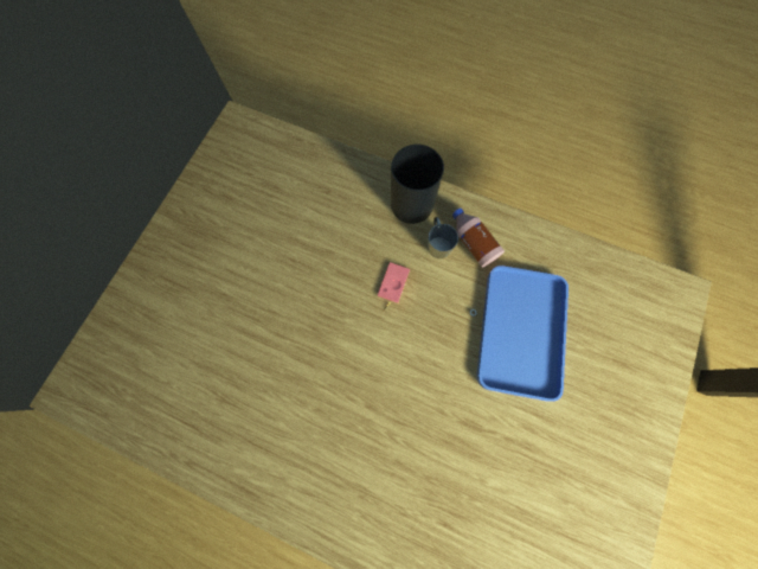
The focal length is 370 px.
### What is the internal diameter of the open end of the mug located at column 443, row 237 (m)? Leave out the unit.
0.072

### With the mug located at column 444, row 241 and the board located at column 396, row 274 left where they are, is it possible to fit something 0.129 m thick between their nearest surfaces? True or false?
false

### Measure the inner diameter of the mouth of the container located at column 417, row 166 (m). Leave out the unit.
0.118

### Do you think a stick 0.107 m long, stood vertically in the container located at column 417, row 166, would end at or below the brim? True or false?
true

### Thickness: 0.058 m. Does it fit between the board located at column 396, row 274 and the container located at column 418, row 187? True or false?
true

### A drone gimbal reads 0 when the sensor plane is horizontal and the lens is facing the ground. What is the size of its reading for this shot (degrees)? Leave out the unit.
15

